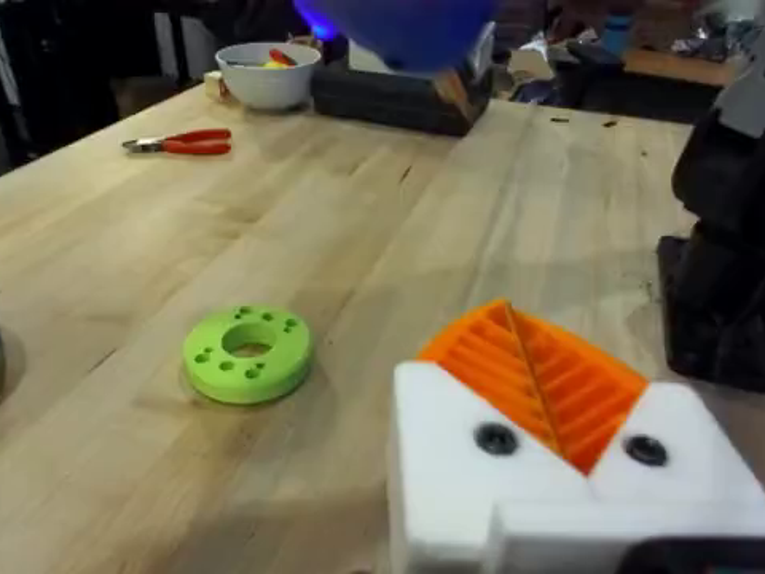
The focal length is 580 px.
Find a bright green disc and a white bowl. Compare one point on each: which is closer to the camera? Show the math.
Bright green disc: pixel (249, 348), depth ≈ 42.0 cm
White bowl: pixel (270, 88), depth ≈ 80.6 cm
Depths: 42.0 < 80.6
Closer to the camera: bright green disc
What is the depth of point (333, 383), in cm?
39.9
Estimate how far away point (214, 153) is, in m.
0.723
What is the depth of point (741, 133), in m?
0.375
